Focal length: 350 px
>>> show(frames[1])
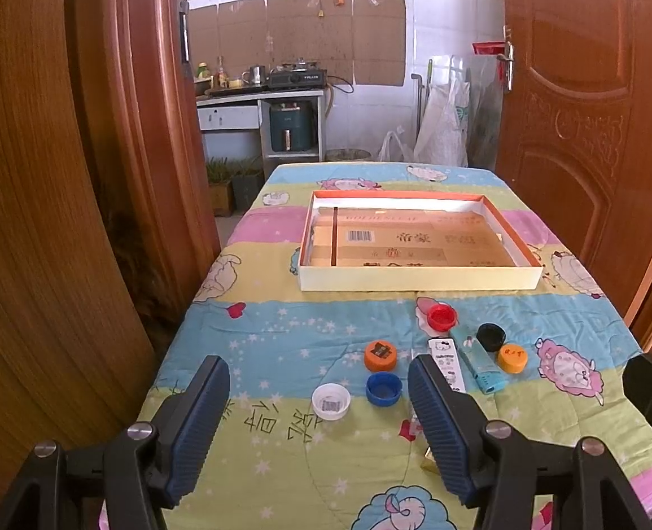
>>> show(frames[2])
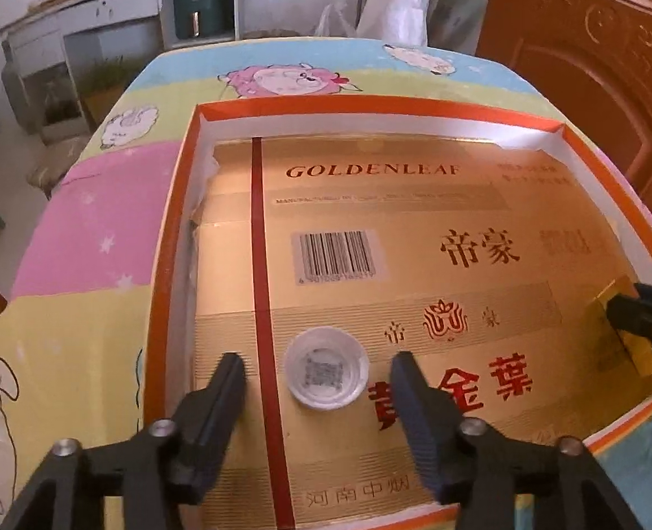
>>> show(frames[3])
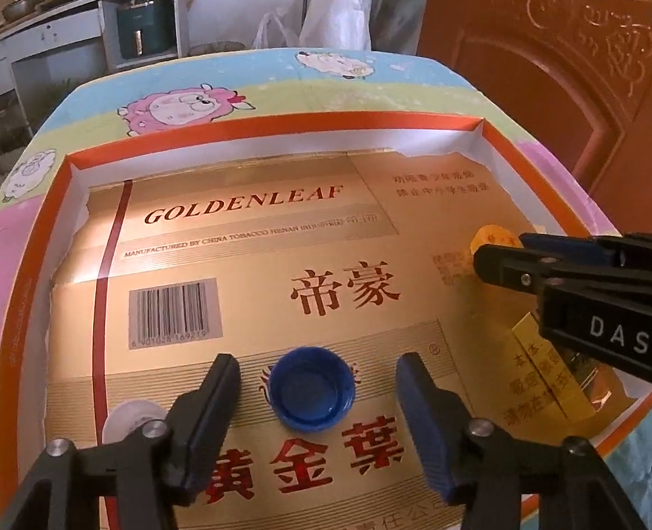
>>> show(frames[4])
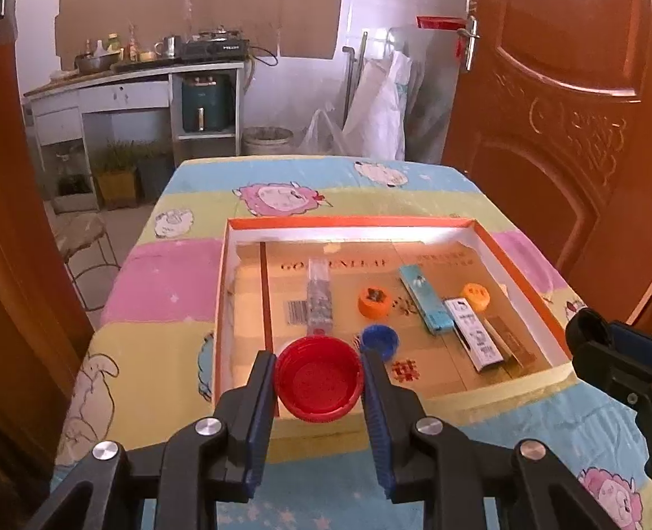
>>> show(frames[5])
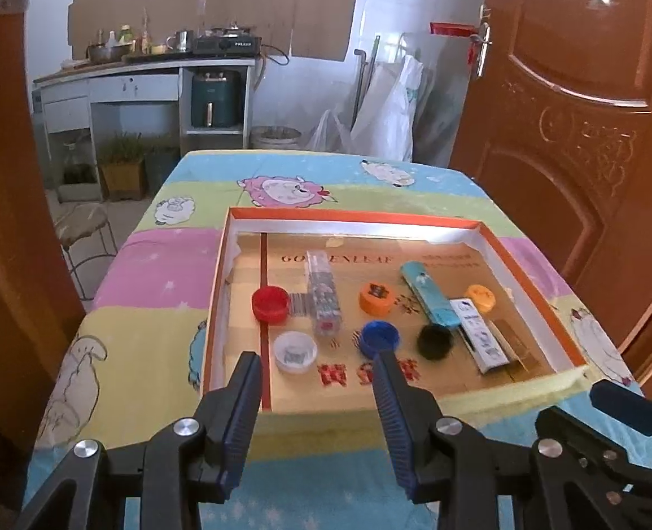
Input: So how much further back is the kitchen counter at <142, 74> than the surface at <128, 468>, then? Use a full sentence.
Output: The kitchen counter at <142, 74> is farther from the camera than the surface at <128, 468> by 1.210 metres.
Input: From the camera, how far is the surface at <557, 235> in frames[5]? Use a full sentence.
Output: The camera is separated from the surface at <557, 235> in frames[5] by 0.659 metres.
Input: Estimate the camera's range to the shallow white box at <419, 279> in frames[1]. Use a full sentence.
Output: The depth of the shallow white box at <419, 279> in frames[1] is 0.381 metres.
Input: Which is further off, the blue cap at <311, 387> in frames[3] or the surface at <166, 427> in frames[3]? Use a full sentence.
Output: Comparing how far the blue cap at <311, 387> in frames[3] and the surface at <166, 427> in frames[3] are from the camera, the farther is the blue cap at <311, 387> in frames[3].
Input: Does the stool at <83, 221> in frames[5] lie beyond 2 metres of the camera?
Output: No.
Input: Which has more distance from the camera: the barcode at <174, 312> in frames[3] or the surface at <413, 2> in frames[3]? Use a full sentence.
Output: Comparing the surface at <413, 2> in frames[3] with the barcode at <174, 312> in frames[3], the object at greater depth is the surface at <413, 2> in frames[3].
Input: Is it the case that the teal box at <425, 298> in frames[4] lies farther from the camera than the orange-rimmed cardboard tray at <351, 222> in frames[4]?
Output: No.
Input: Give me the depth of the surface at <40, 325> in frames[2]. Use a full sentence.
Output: Looking through the camera, the surface at <40, 325> in frames[2] is about 0.126 metres away.
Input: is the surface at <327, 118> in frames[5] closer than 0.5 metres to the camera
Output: No.
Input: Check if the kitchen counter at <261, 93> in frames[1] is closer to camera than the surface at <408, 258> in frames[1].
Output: No.
